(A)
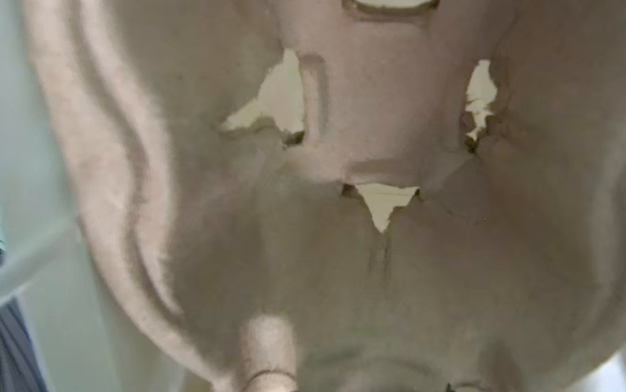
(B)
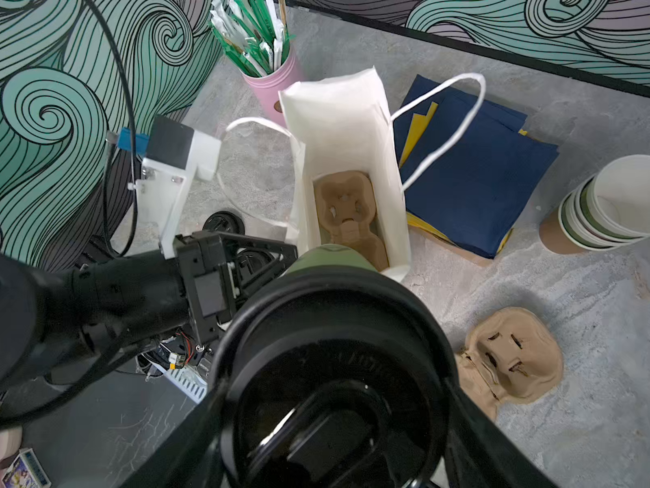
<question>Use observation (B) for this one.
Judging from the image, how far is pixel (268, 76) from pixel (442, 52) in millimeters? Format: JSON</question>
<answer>{"estimate_mm": 380}</answer>
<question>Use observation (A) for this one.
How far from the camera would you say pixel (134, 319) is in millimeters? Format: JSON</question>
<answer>{"estimate_mm": 92}</answer>
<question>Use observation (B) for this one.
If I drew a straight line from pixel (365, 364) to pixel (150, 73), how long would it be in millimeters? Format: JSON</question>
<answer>{"estimate_mm": 815}</answer>
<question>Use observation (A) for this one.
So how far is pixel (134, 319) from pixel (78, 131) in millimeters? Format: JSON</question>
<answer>{"estimate_mm": 38}</answer>
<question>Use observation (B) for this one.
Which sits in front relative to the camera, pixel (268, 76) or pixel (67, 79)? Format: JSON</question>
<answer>{"estimate": "pixel (268, 76)"}</answer>
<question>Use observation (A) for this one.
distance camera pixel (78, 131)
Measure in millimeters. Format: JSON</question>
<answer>{"estimate_mm": 76}</answer>
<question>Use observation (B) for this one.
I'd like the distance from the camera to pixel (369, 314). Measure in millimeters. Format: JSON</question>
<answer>{"estimate_mm": 82}</answer>
